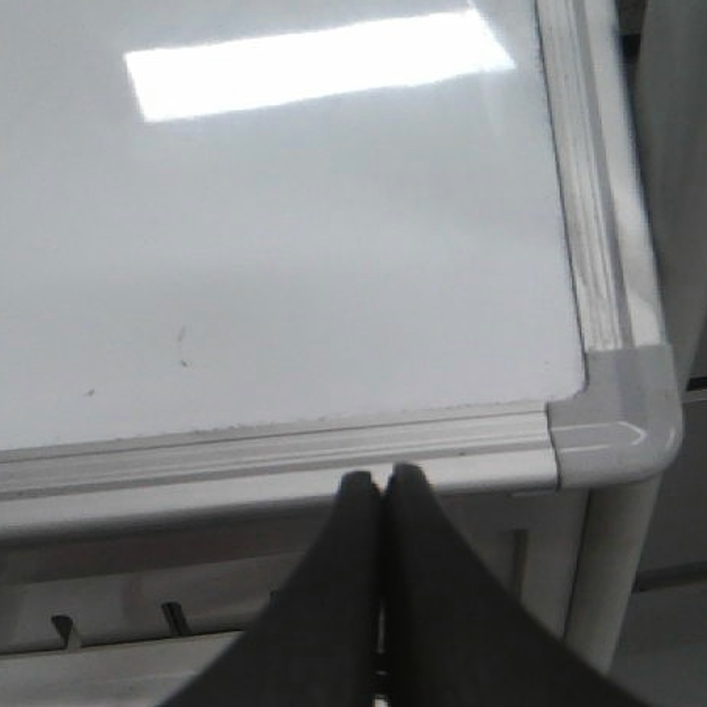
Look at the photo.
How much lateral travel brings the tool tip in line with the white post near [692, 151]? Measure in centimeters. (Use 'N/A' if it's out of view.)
Best guess: 7.0 cm right.
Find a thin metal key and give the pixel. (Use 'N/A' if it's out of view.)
N/A
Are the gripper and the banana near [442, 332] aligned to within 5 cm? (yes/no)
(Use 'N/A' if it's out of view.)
N/A
